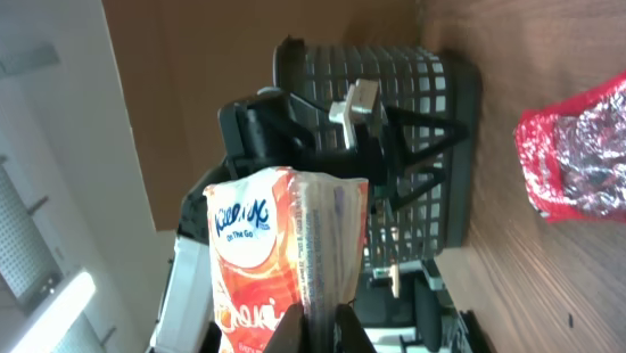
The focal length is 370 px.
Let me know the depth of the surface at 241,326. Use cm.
about 12.2 centimetres
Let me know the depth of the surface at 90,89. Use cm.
about 217.1 centimetres
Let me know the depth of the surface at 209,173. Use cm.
about 39.0 centimetres
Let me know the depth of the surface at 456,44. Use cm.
about 56.7 centimetres
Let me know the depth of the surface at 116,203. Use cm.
about 237.5 centimetres
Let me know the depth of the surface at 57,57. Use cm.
about 212.6 centimetres
